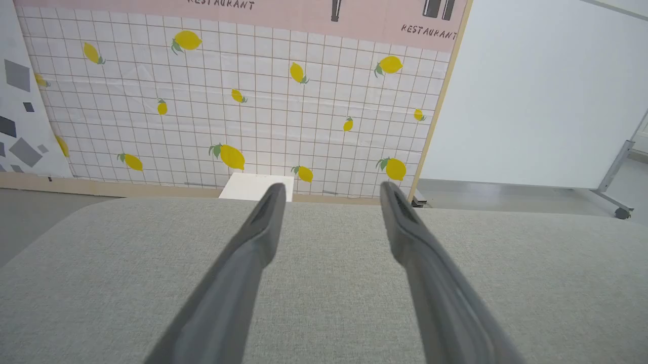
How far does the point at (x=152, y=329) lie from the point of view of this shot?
roughly 0.198 m
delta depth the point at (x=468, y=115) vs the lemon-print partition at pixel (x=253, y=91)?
roughly 0.284 m
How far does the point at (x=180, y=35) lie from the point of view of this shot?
roughly 0.678 m
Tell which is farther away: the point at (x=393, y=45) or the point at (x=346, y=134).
the point at (x=346, y=134)
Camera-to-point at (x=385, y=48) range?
roughly 0.737 m
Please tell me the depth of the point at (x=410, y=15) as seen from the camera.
roughly 0.702 m
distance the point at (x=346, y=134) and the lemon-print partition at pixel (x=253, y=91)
roughly 0.331 m
